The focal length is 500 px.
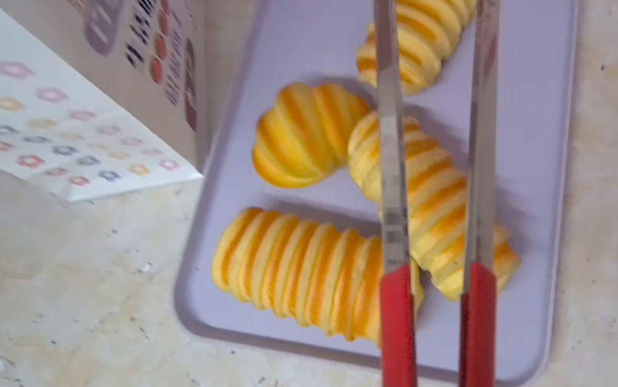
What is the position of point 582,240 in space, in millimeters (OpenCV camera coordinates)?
(195, 32, 324)

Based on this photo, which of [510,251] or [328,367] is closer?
[510,251]

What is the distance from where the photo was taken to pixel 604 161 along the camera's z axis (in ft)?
1.099

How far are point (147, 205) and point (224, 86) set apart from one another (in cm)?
10.9

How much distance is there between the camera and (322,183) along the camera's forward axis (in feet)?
1.292

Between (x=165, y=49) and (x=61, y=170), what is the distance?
4.30 inches

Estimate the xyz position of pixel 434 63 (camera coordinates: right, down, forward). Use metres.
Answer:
(0.096, -0.093, 0.370)

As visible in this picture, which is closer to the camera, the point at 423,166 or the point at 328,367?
the point at 423,166

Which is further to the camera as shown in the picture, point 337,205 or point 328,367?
point 337,205

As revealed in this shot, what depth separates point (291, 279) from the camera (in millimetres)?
340

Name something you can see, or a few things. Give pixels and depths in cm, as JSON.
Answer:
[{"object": "tray", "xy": [534, 119], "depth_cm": 35.6}]

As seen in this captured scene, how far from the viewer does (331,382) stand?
0.354m

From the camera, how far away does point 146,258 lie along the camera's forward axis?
426 mm

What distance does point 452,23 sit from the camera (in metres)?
0.371

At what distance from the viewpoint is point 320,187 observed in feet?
1.290

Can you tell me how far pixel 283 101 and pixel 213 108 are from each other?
0.100m

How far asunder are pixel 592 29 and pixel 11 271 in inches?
19.34

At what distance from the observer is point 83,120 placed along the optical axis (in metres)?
0.339
